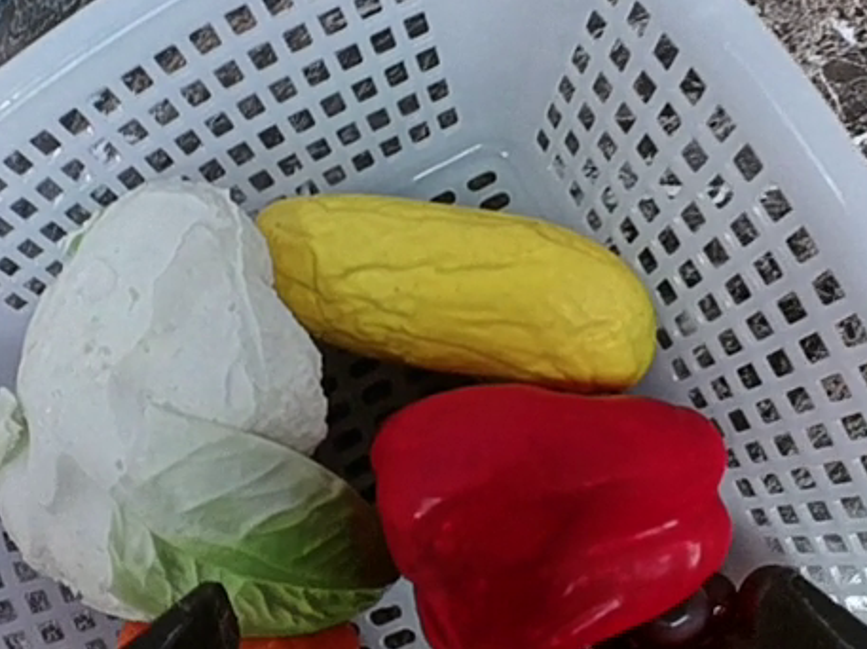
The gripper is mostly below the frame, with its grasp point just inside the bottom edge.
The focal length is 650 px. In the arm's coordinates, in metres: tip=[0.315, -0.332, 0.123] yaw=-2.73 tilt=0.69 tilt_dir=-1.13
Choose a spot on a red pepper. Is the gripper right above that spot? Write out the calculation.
Red pepper: at (553, 520)
Spot straight below the gripper: (503, 577)
Offset right in the picture ≈ 0.011 m
Offset up in the picture ≈ 0.013 m
Picture right, in the arm's axes = (cos(yaw), sin(yaw)) = (cos(-2.73), sin(-2.73)) = (-0.916, -0.400)
Picture up, in the arm's axes = (-sin(yaw), cos(yaw)) = (0.400, -0.916)
Move = offset right * picture right + offset up * picture up = 0.011 * (-0.916, -0.400) + 0.013 * (0.400, -0.916) = (-0.005, -0.016) m
New position = tip + move = (0.315, -0.332) + (-0.005, -0.016) = (0.310, -0.348) m
Length of the move = sqrt((-0.005)^2 + (-0.016)^2) = 0.017 m
Lined up (within 0.02 m)? 0.017 < 0.02, so yes
